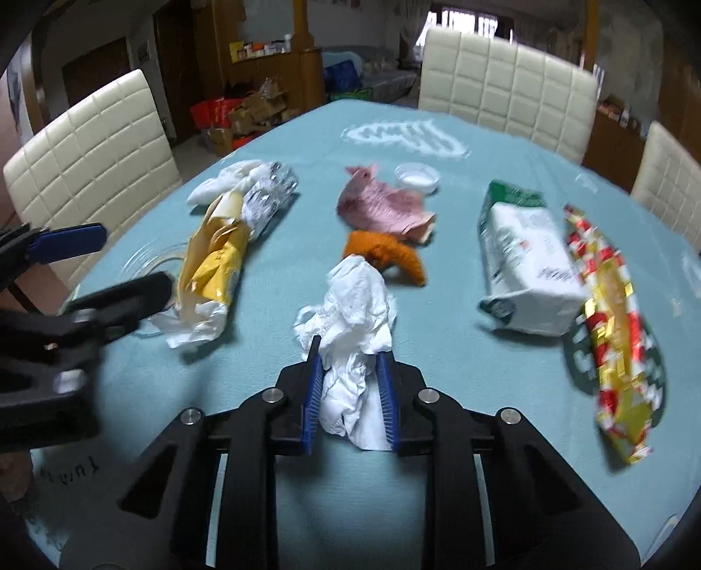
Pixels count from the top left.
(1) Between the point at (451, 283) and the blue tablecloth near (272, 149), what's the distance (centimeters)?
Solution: 26.5 centimeters
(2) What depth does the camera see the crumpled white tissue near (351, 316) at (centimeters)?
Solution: 10.5 centimeters
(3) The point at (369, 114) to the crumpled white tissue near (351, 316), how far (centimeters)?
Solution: 40.1 centimeters
